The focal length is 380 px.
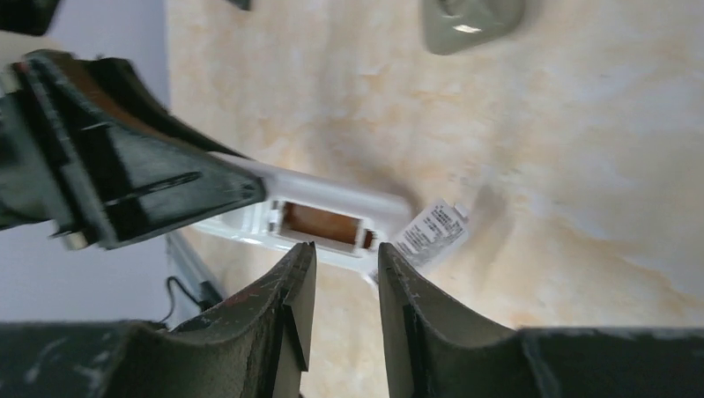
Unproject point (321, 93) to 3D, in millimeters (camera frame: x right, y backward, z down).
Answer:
(-22, -277, -77)

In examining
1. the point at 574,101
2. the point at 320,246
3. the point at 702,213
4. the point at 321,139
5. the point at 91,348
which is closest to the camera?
the point at 91,348

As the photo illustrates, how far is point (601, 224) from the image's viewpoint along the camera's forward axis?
5.75 inches

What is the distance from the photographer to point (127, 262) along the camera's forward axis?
0.69 meters

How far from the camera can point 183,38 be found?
1.633ft

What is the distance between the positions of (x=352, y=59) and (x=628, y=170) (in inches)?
6.62

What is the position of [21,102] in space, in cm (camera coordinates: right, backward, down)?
(-15.8, -18.1, -4.6)

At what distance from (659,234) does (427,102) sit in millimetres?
117

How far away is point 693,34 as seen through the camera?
0.12m

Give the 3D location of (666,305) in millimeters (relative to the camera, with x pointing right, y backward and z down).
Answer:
(112, -133, 38)

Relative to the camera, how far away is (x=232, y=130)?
414 millimetres

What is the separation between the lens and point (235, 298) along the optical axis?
0.297 feet

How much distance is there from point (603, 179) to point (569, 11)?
65mm

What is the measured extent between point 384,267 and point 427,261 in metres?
0.07

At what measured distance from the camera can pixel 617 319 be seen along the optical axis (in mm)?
146

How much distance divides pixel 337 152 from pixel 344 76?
0.173 ft

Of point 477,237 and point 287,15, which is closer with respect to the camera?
point 477,237

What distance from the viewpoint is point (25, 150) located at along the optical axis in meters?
0.18

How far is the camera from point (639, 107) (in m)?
0.13

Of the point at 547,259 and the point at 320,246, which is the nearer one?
the point at 547,259

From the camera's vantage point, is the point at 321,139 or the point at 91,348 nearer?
the point at 91,348

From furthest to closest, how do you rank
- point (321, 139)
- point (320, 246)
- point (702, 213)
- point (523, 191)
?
1. point (321, 139)
2. point (320, 246)
3. point (523, 191)
4. point (702, 213)

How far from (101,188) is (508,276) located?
0.21m
